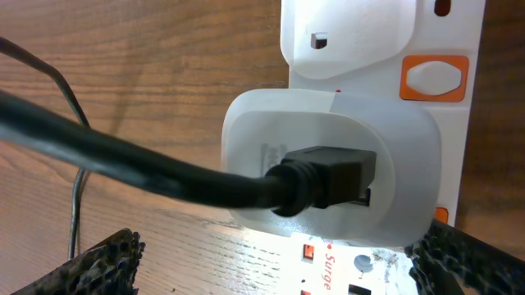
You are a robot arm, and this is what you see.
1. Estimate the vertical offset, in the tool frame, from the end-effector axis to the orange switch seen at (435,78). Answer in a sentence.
It's 0.055 m up in the gripper's frame.
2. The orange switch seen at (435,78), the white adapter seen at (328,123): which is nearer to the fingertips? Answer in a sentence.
Go with the white adapter.
